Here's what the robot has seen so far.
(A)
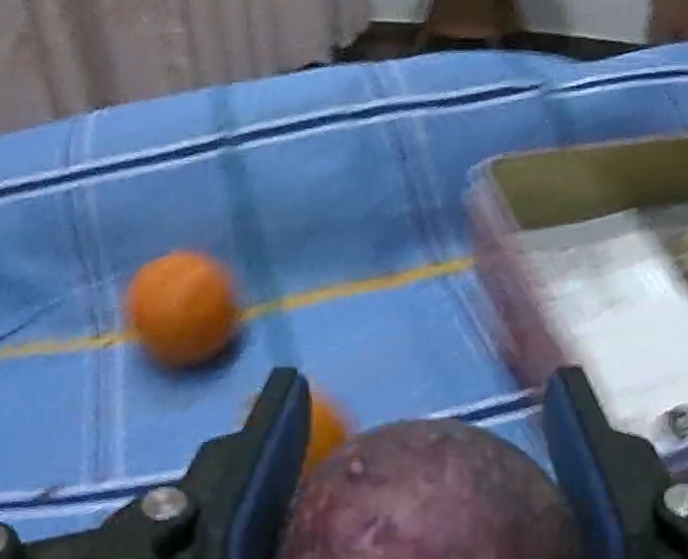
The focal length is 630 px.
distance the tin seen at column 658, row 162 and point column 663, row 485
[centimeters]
about 22.5 cm
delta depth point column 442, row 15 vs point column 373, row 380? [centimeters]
about 165.4 cm
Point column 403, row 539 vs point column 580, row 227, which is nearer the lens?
point column 403, row 539
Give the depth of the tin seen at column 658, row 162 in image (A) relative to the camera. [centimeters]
about 26.1 cm
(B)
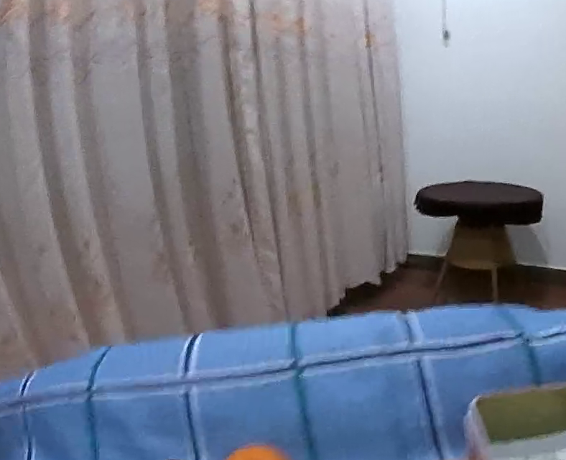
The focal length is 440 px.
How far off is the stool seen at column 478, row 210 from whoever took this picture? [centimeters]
about 176.7 cm
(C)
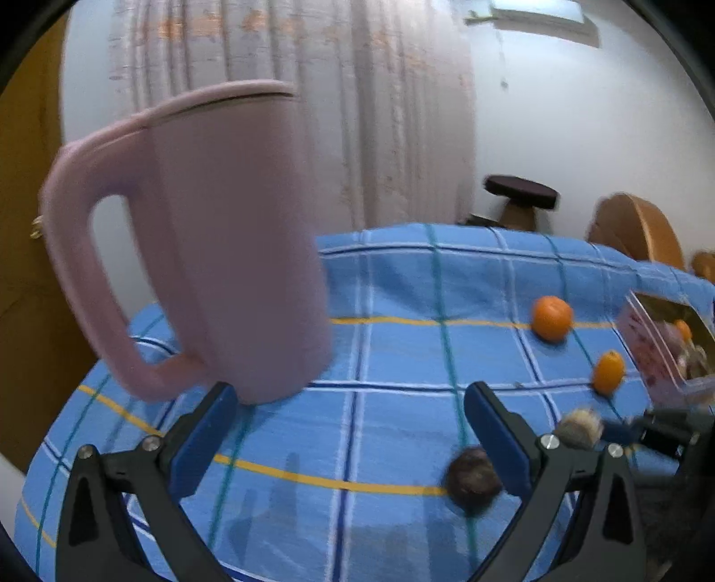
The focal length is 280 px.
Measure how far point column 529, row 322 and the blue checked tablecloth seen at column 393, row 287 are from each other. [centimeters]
about 15.0 cm
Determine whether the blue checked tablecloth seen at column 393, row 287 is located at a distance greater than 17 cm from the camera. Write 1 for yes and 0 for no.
1
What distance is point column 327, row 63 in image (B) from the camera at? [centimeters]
about 184.8 cm
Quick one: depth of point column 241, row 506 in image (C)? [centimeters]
about 12.7 cm
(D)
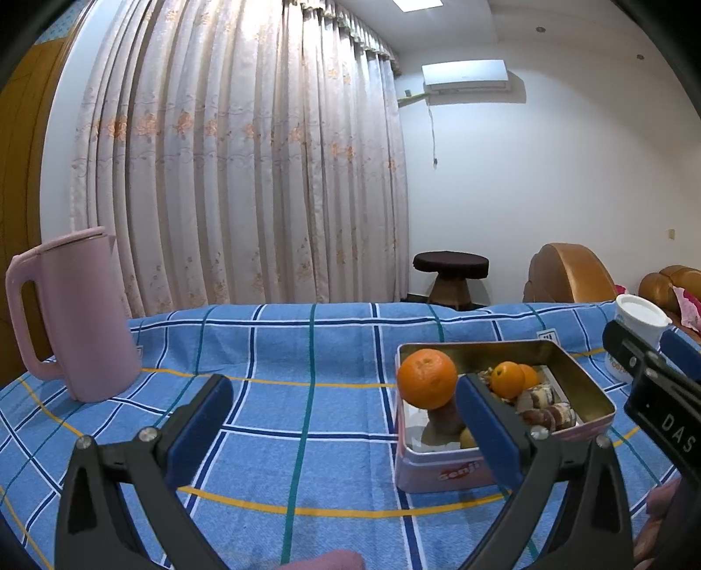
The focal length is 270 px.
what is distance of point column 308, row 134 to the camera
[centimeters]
about 126.6 cm
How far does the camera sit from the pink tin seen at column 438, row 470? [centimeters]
about 14.0 cm
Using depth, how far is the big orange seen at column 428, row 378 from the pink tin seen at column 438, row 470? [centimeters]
about 6.6 cm
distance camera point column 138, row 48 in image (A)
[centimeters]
about 119.2 cm
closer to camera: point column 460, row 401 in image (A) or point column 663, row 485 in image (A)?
point column 663, row 485 in image (A)
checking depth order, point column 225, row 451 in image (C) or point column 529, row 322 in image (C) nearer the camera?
point column 225, row 451 in image (C)
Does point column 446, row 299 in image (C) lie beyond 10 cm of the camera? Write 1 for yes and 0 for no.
1
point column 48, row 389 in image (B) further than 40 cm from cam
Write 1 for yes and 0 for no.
0
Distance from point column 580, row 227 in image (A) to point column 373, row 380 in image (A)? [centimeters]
about 12.7 cm
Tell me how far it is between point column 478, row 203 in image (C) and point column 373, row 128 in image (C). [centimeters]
about 164.0 cm
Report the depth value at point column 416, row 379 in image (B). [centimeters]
about 25.5 cm
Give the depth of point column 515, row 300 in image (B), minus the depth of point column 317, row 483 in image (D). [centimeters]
171.7 cm
